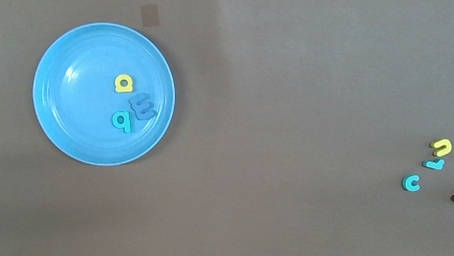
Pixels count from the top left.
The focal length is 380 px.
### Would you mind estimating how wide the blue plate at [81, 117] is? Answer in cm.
19.8 cm.

